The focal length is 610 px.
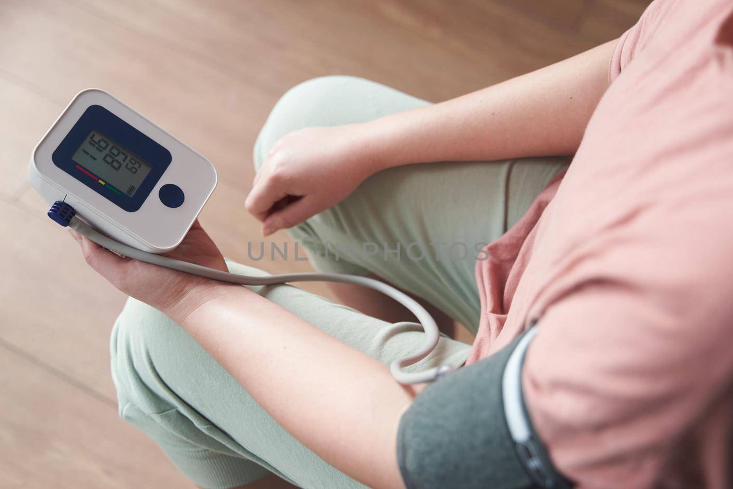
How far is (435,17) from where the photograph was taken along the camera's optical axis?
1.33 meters

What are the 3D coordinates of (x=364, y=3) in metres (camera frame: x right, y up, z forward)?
(0.00, 0.52, 1.33)

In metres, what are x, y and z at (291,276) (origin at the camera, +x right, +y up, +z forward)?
(-0.08, -0.03, 0.65)

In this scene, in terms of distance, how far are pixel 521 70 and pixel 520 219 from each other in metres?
0.76

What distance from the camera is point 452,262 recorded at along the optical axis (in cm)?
68

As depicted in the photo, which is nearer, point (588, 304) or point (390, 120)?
point (588, 304)

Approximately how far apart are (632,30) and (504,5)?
0.86 meters

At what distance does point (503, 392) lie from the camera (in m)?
0.38

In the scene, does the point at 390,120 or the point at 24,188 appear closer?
the point at 390,120

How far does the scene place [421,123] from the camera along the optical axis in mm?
660

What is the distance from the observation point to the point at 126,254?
601 millimetres

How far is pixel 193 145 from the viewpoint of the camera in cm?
114

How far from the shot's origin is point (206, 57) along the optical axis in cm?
124

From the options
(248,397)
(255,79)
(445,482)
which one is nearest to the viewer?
(445,482)

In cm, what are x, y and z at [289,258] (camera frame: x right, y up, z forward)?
(-14, -2, 109)

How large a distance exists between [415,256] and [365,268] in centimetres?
9

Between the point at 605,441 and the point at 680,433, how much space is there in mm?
37

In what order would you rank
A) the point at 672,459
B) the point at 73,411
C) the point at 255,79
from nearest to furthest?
the point at 672,459, the point at 73,411, the point at 255,79

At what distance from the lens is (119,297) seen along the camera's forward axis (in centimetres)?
103

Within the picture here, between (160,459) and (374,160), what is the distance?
591 mm

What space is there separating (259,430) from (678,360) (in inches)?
15.3

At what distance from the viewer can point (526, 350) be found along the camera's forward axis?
1.25ft

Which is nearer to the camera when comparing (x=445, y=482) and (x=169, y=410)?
(x=445, y=482)
